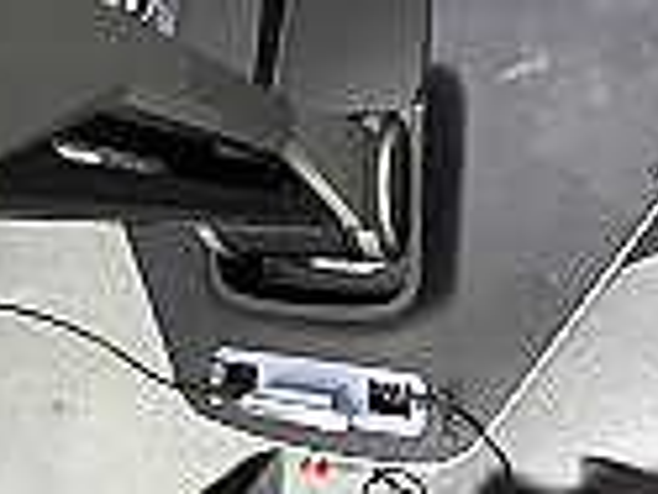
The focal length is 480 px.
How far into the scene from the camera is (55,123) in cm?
15.3

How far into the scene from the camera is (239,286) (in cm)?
47.9

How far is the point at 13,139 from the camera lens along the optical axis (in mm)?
146

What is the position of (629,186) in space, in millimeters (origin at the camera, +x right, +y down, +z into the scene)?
(226, -46, 341)

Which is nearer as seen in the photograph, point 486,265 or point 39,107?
point 39,107

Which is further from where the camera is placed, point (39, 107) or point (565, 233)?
point (565, 233)

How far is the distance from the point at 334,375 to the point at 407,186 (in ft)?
0.596

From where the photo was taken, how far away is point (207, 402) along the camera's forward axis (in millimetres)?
501

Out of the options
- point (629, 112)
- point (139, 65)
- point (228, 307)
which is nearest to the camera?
point (139, 65)

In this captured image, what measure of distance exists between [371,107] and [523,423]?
0.491 metres

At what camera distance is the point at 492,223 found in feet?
1.243

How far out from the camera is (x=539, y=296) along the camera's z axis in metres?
0.359

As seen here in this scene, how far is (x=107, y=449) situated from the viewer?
104.0cm

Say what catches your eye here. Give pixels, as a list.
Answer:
- thin cable (44, 317)

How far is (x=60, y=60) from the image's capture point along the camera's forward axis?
0.501ft

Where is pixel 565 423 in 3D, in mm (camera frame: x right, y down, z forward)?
(328, 245, 632)

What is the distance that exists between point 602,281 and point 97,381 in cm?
103.1

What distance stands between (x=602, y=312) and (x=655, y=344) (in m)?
0.075
